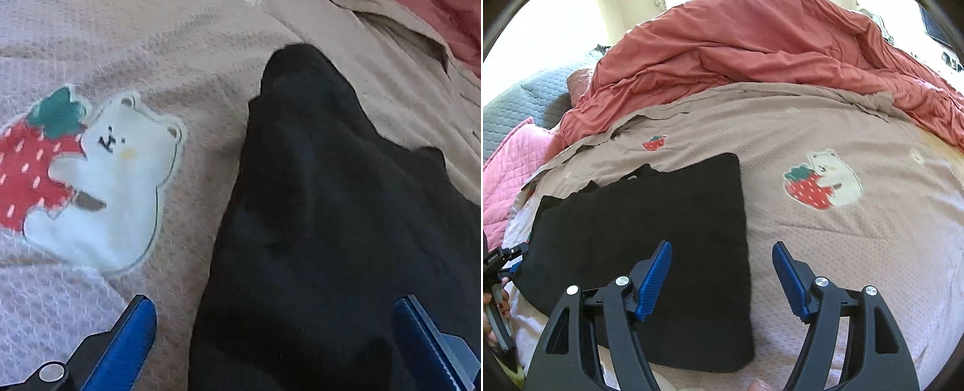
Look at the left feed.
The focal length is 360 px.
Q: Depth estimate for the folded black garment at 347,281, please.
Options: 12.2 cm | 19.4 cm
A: 12.2 cm
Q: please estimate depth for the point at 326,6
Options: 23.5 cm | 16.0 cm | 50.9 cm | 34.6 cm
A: 34.6 cm
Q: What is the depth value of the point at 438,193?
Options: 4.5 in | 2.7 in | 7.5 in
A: 7.5 in
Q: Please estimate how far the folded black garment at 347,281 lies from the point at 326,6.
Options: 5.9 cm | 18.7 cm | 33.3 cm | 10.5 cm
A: 33.3 cm
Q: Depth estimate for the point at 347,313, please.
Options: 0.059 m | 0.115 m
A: 0.115 m
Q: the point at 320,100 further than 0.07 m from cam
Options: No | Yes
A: Yes
